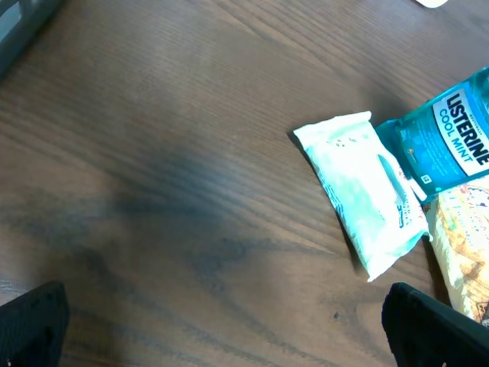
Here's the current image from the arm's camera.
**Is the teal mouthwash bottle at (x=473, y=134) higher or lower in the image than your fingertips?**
higher

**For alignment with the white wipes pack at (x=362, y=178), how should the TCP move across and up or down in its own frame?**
right: 101 millimetres, then down: 30 millimetres

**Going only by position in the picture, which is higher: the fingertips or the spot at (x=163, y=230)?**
the spot at (x=163, y=230)

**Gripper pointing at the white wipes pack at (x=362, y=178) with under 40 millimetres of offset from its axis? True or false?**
false

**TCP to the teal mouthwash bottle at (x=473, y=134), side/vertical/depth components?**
right: 171 millimetres, then up: 5 millimetres, then forward: 145 millimetres

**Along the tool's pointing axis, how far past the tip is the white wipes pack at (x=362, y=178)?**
146 millimetres

